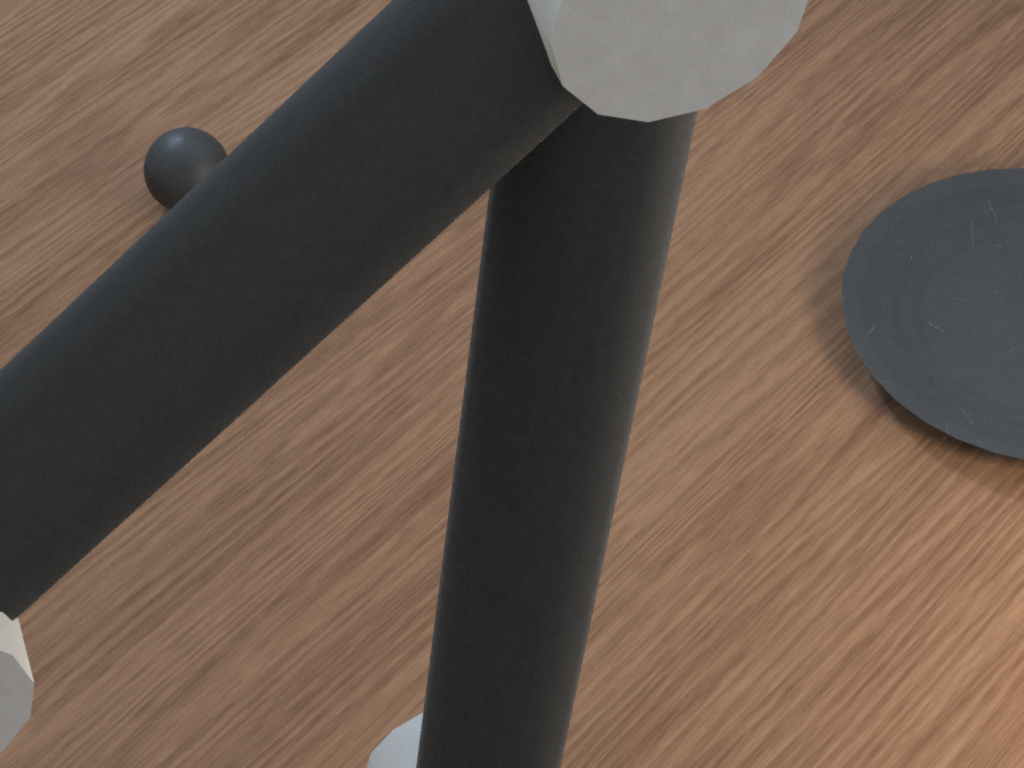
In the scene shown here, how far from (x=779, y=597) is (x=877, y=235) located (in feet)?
0.94

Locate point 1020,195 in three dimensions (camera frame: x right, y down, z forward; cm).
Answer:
(33.7, -12.5, 150.6)

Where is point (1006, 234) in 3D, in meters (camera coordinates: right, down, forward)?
(0.325, -0.098, 1.494)

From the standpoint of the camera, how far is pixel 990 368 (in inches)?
55.90

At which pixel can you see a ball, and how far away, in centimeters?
(180,163), 147.9 centimeters

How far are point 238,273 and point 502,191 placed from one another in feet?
0.33

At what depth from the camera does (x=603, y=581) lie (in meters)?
1.32

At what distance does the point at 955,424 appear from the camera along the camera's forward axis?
1.37 metres

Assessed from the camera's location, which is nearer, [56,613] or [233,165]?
[233,165]

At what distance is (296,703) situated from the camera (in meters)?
1.26

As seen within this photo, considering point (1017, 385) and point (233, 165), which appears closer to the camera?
point (233, 165)

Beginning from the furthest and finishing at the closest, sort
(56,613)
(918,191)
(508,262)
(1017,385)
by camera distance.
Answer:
(918,191), (1017,385), (56,613), (508,262)

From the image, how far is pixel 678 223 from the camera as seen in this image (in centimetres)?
151.2

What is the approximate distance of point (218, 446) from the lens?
4.554 feet

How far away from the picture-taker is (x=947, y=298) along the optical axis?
4.788 feet

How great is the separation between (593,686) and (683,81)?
0.67 metres

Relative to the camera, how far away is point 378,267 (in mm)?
674

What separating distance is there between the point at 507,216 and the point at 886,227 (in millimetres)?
797
